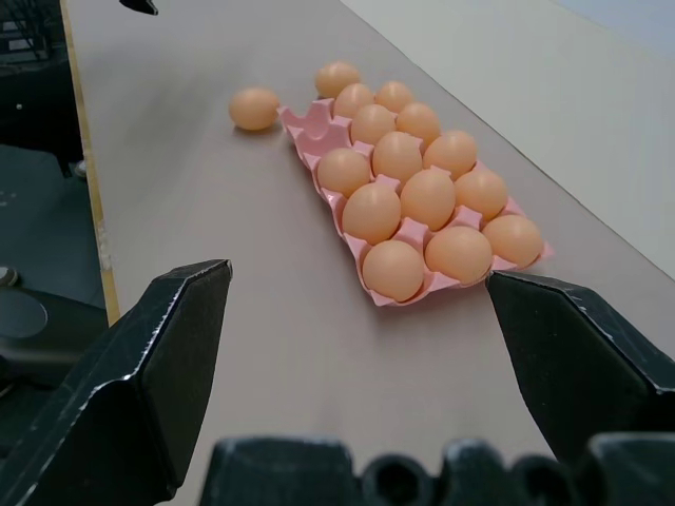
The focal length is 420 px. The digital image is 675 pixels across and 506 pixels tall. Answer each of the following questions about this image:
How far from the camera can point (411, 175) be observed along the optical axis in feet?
1.061

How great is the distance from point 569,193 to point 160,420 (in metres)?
0.395

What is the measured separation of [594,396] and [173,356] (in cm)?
6.7

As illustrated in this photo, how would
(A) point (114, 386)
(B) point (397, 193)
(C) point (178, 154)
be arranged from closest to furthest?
1. (A) point (114, 386)
2. (B) point (397, 193)
3. (C) point (178, 154)

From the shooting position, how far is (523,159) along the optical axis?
400mm

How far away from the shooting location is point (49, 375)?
419 millimetres

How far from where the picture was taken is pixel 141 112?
42.4cm

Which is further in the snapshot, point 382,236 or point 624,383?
point 382,236

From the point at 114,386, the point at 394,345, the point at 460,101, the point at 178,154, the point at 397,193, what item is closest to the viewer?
the point at 114,386

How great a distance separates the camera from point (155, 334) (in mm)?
62

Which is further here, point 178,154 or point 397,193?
point 178,154

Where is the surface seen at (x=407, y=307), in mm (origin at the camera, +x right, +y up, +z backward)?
(52, -38, -282)

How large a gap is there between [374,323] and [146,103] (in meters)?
0.342

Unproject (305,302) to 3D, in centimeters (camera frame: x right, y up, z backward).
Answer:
(-1.7, -3.4, -27.9)

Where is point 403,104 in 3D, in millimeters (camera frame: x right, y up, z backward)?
(69, 139, -395)

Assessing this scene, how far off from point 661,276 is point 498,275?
295mm

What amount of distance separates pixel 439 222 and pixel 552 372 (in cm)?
23.0

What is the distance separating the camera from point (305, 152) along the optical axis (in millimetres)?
362

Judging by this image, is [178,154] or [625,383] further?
[178,154]

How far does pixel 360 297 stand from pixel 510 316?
0.196 m

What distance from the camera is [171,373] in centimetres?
6.4

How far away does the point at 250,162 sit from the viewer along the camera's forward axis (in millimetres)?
379

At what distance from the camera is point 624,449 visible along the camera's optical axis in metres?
0.050
